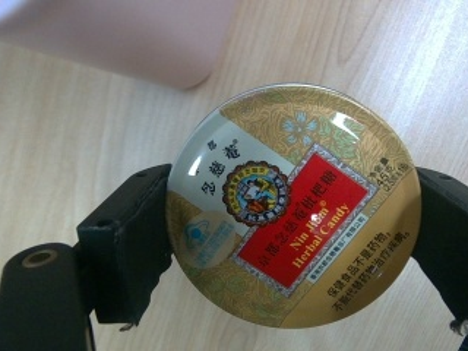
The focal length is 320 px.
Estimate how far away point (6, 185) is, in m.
0.209
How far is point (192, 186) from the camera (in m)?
0.083
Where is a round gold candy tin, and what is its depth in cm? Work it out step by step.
Location: (294, 193)
Edges: (167, 206), (420, 206)
Size in pixels = 420 - 167 = 253 px
True size: about 6.8 cm
Distance from the camera = focal length * true size / size in pixels = 320 * 6.8 / 253 = 8.6 cm
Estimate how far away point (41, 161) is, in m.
0.203
